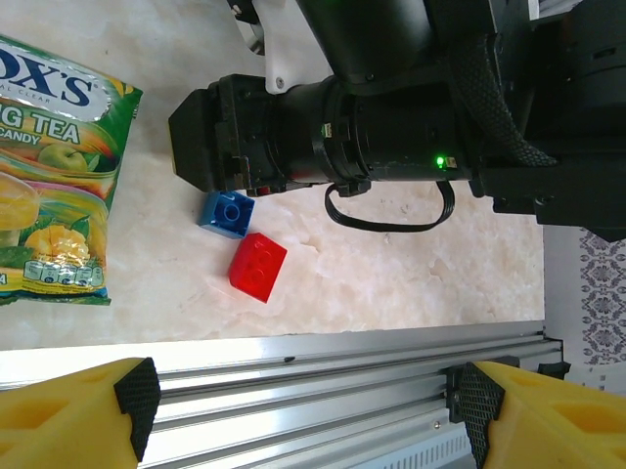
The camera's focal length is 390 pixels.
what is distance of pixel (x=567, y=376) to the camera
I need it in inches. 17.1in
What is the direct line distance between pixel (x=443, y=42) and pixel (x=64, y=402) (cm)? 14.8cm
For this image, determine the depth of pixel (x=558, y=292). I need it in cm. 76.9cm
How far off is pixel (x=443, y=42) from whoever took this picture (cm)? 13.2cm
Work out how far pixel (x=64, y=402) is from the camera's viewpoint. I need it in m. 0.069m
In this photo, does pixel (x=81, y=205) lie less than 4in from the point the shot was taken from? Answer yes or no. no
